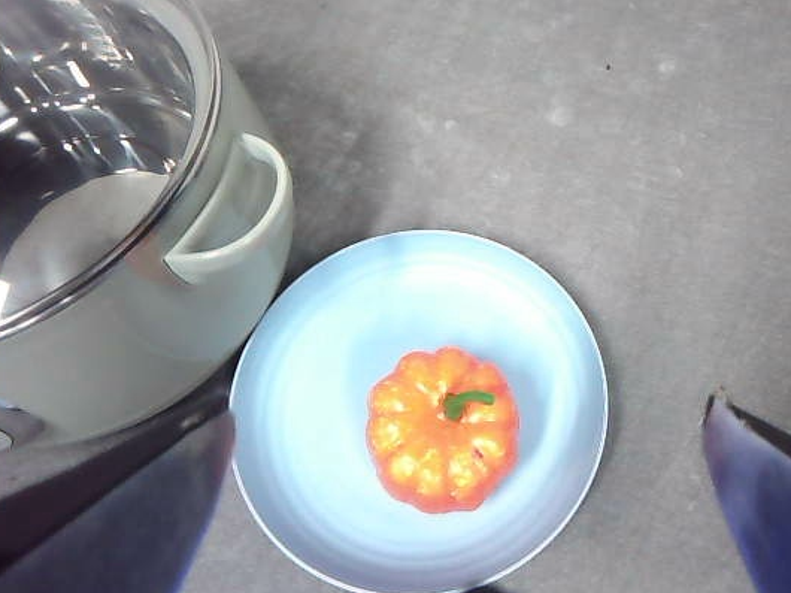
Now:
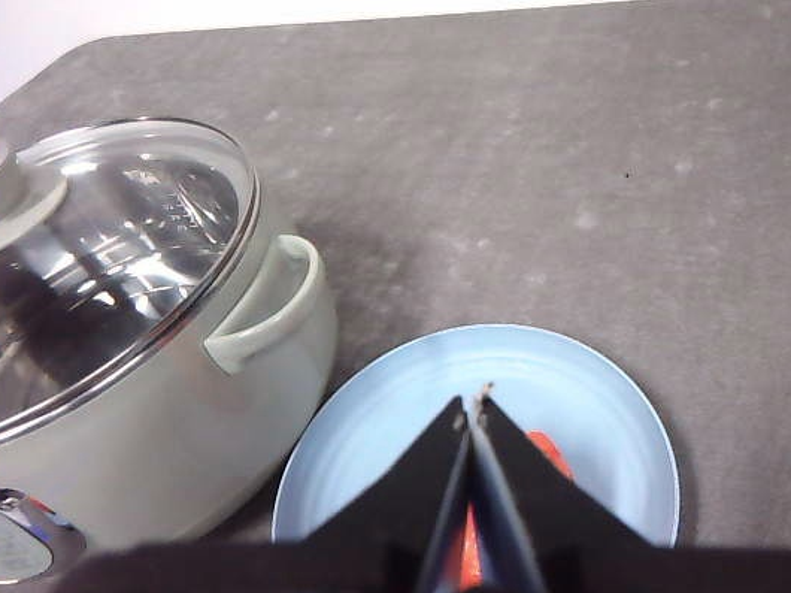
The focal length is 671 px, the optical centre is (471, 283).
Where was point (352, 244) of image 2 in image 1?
[309, 101]
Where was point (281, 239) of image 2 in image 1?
[244, 139]
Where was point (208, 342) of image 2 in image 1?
[169, 258]
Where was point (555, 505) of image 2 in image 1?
on the gripper
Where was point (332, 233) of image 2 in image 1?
[285, 83]
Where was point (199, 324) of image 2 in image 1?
[160, 239]
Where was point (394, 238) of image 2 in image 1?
[355, 101]
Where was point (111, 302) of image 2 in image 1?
[37, 142]
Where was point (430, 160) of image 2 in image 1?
[399, 6]
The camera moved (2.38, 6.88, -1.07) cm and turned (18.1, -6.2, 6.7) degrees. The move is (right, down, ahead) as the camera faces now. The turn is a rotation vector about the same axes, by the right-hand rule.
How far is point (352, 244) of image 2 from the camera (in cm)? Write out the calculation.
In image 1: (309, 101)
Lens distortion: small
Corrected for the turn = (309, 101) rotated by (-18.1, 6.2, -6.7) degrees = (381, 333)
Parallax in y = 333 - 244 = 89 px
Pixels from centre = 333 - 283 = 50 px
Depth = (focal length · move down - pixels from centre · move ahead) / parallax = (671 · 6.88 - 50 · (-1.07)) / 89 = (4616.48 - (-53.5)) / 89 = 4669.98 / 89 = 52.5 cm
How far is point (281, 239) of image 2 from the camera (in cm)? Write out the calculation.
In image 1: (244, 139)
Lens distortion: small
Corrected for the turn = (244, 139) rotated by (-18.1, 6.2, -6.7) degrees = (322, 376)
Parallax in y = 376 - 239 = 137 px
Pixels from centre = 376 - 283 = 93 px
Depth = (focal length · move down - pixels from centre · move ahead) / parallax = (671 · 6.88 - 93 · (-1.07)) / 137 = (4616.48 - (-99.51)) / 137 = 4715.99 / 137 = 34.4 cm
